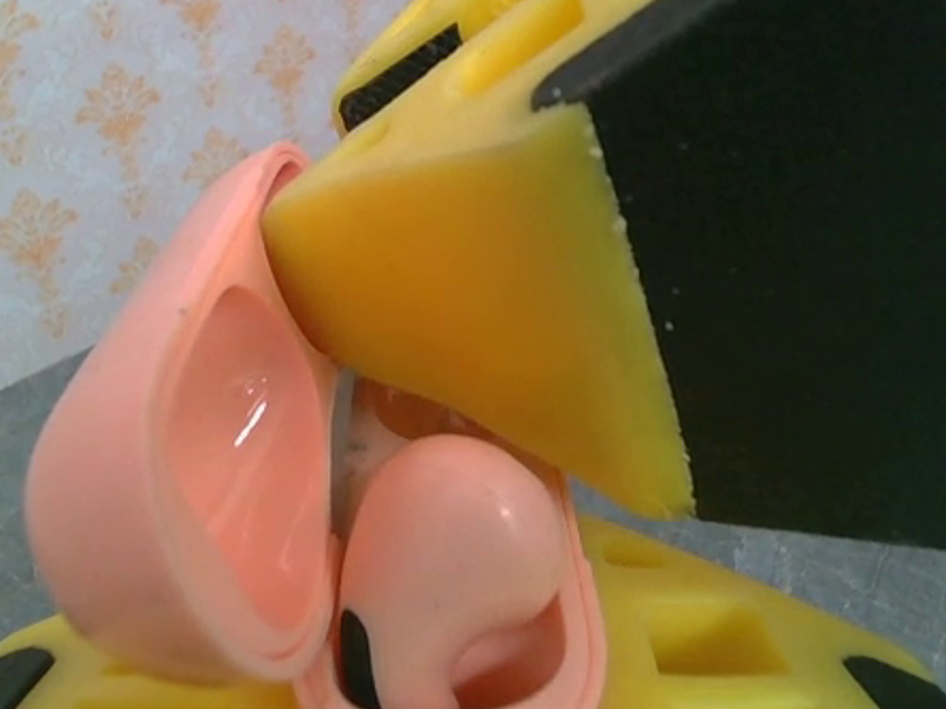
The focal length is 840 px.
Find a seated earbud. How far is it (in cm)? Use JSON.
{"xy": [454, 548], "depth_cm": 5.4}
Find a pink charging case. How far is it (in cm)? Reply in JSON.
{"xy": [184, 548], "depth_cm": 5.0}
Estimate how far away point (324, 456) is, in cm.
6.8
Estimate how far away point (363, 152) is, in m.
0.07
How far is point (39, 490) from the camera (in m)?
0.05
